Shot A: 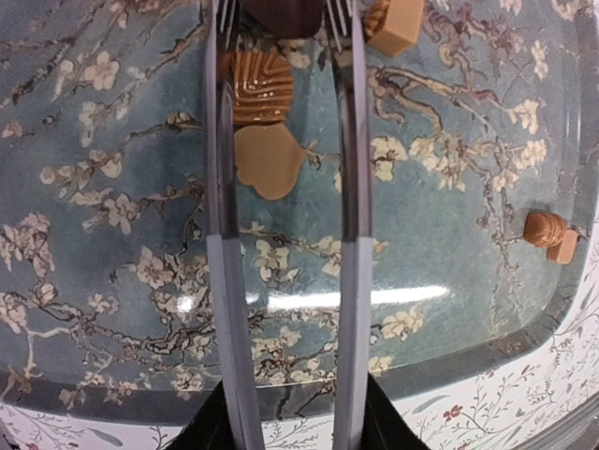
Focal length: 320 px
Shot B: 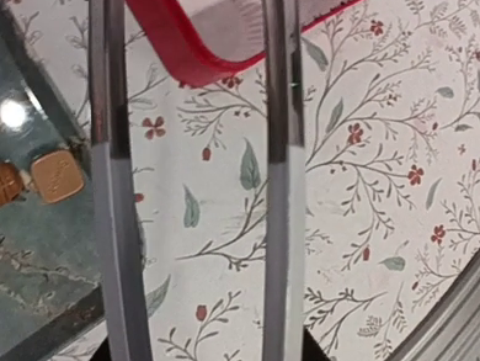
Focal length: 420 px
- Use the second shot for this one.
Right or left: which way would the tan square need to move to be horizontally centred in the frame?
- Right
